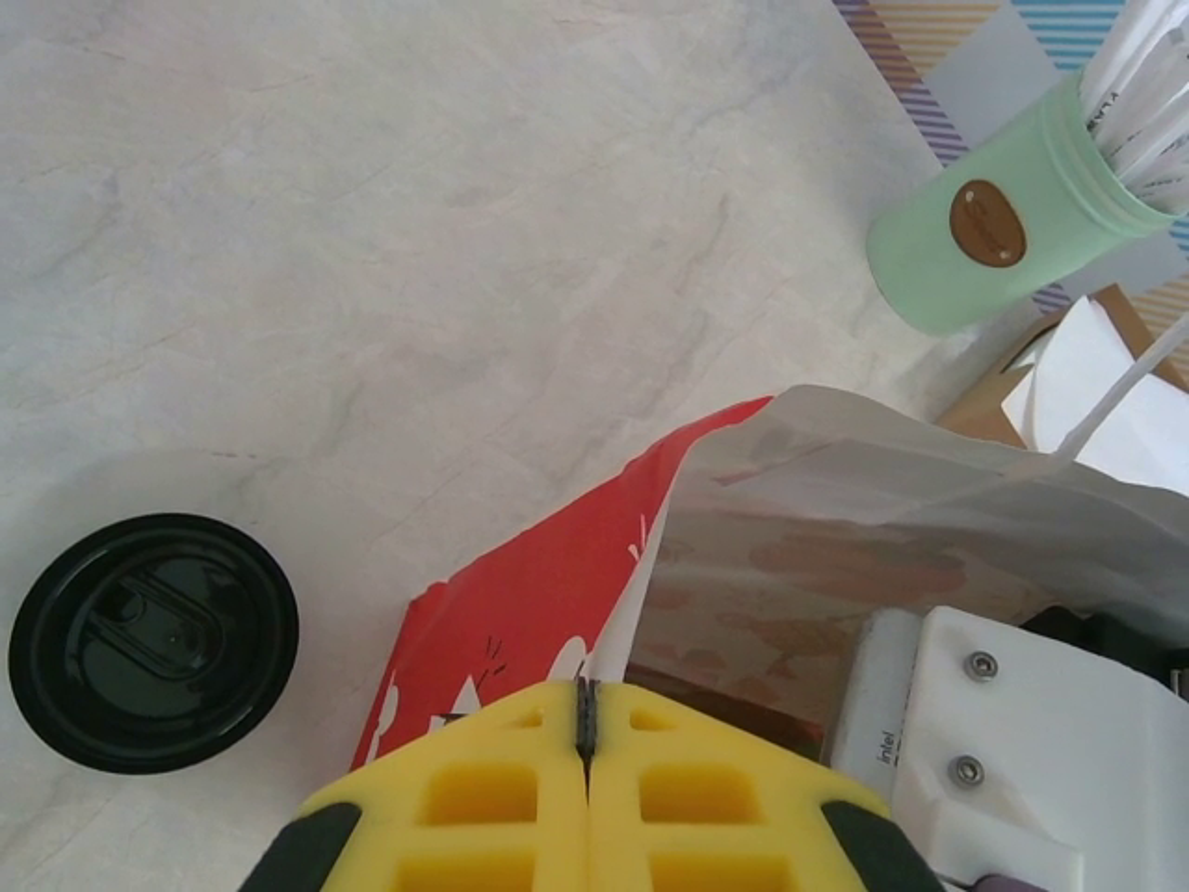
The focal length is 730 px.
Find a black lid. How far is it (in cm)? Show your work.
Position in the image: (155, 642)
Opposite edges: (154, 515), (154, 772)
Apparent size = 772 - 515 = 257 px
Real size ≈ 9.0 cm
Distance from the camera = focal length * real size / apparent size = 730 * 9.0 / 257 = 25.6 cm
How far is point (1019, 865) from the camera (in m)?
0.12
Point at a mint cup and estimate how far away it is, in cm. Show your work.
Position in the image: (1033, 205)
Opposite edges: (892, 307), (1105, 161)
Apparent size = sqrt((1105 - 892)^2 + (307 - 161)^2) = 258 px
Real size ≈ 15.3 cm
Distance from the camera = focal length * real size / apparent size = 730 * 15.3 / 258 = 43.3 cm
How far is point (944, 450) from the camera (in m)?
0.15
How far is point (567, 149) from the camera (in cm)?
44.4
